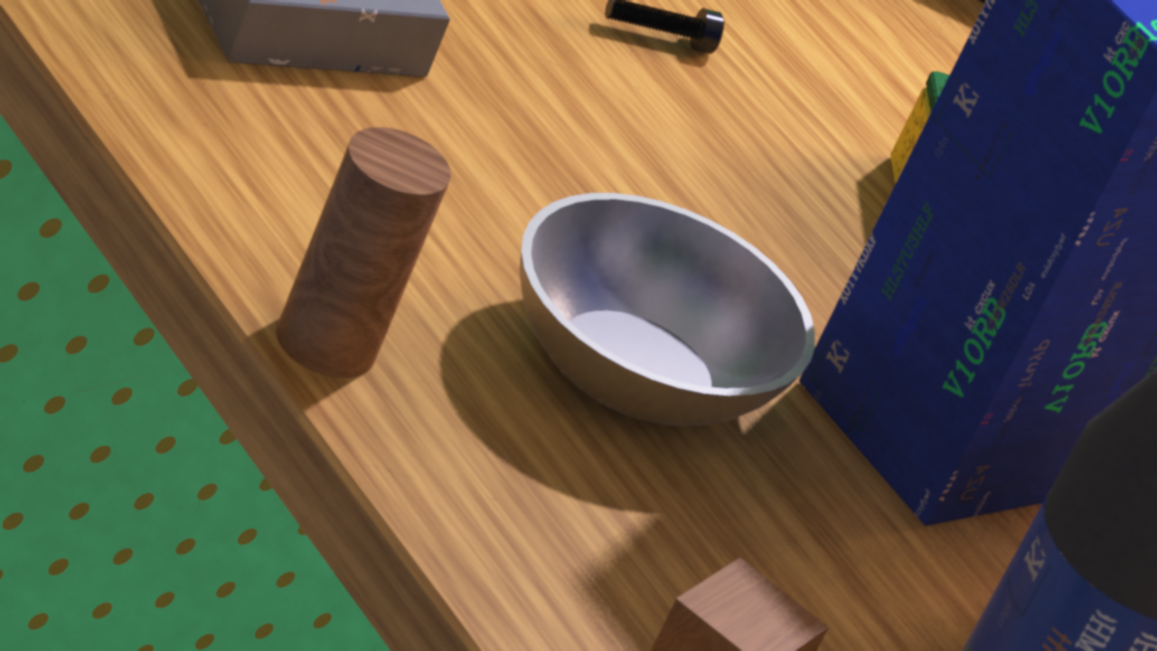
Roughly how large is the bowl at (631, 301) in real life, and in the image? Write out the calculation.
True span: about 9.1 cm
Edges: (521, 254), (800, 374)
Span in the image = sqrt((800 - 521)^2 + (374 - 254)^2) = 304 px
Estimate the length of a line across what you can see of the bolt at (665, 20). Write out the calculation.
True span: about 4.2 cm
Edges: (606, 5), (722, 35)
Span in the image = sqrt((722 - 606)^2 + (35 - 5)^2) = 120 px
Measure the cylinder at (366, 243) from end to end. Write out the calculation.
True span: about 7.6 cm
Edges: (315, 372), (410, 133)
Span in the image = sqrt((410 - 315)^2 + (372 - 133)^2) = 257 px
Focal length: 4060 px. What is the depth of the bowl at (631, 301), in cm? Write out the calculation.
Depth = focal length * true span / span in the image = 4060 * 9.1 / 304 = 121.5 cm
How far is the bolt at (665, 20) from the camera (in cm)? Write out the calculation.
Depth = focal length * true span / span in the image = 4060 * 4.2 / 120 = 142.1 cm
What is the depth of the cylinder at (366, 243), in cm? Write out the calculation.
Depth = focal length * true span / span in the image = 4060 * 7.6 / 257 = 120.1 cm
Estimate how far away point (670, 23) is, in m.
1.41
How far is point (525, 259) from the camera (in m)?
1.22
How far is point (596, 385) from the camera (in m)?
1.20
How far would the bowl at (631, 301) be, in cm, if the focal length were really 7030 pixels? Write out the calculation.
Depth = focal length * true span / span in the image = 7030 * 9.1 / 304 = 210.4 cm
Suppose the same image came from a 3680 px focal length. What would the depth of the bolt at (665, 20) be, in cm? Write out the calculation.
Depth = focal length * true span / span in the image = 3680 * 4.2 / 120 = 128.8 cm
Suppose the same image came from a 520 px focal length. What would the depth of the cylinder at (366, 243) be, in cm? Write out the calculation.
Depth = focal length * true span / span in the image = 520 * 7.6 / 257 = 15.4 cm
